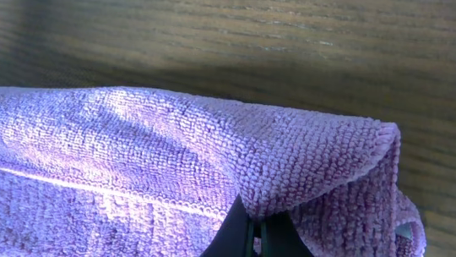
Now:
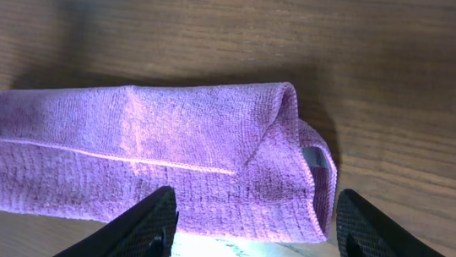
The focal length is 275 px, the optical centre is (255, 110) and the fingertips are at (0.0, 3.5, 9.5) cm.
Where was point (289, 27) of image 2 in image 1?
out of view
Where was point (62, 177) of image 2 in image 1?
[16, 205]
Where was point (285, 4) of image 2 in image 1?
out of view
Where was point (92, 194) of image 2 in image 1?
[47, 239]
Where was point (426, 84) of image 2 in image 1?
out of view
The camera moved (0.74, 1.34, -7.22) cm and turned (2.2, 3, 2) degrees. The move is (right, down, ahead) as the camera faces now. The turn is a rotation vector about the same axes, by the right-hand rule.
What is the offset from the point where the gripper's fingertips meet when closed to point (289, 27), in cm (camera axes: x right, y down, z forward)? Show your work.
Same point in image 1: out of view, so can't triangulate
Depth by eye ~ 20.4 cm
Right of the camera = (x - centre x) * depth / focal length = (289 - 255) * 20.4 / 275 = 2.5 cm
Down from the camera = (y - centre y) * depth / focal length = (27 - 110) * 20.4 / 275 = -6.2 cm
From the fingertips = (right, down, depth) - fingertips = (2.5, -6.2, 20.4) - (0.0, 3.5, 9.5) = (2.5, -9.7, 10.9) cm
Between the fingers? no
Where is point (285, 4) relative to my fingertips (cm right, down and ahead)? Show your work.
Same point in image 1: out of view, so can't triangulate
Depth by eye ~ 20.6 cm
Right of the camera = (x - centre x) * depth / focal length = (285 - 255) * 20.6 / 275 = 2.2 cm
Down from the camera = (y - centre y) * depth / focal length = (4 - 110) * 20.6 / 275 = -7.9 cm
From the fingertips = (right, down, depth) - fingertips = (2.2, -7.9, 20.6) - (0.0, 3.5, 9.5) = (2.2, -11.4, 11.1) cm
Between the fingers? no
